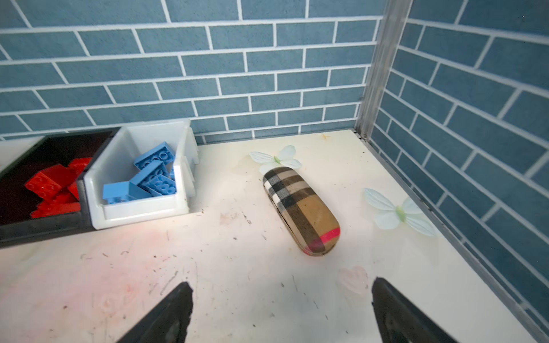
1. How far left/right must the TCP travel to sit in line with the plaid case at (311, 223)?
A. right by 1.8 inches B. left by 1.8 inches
A
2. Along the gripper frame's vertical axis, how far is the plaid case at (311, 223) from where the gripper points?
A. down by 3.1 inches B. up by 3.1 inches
A
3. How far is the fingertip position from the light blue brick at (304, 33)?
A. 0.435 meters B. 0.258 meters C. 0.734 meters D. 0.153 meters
A
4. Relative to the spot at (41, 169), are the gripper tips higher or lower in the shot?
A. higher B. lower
B
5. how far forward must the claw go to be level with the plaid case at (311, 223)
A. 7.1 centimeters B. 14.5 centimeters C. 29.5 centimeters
B
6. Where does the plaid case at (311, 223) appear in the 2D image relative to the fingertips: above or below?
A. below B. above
B
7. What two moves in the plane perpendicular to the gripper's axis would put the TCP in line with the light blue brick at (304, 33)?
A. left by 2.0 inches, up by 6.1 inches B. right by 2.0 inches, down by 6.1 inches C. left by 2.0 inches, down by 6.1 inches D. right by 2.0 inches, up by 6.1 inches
D
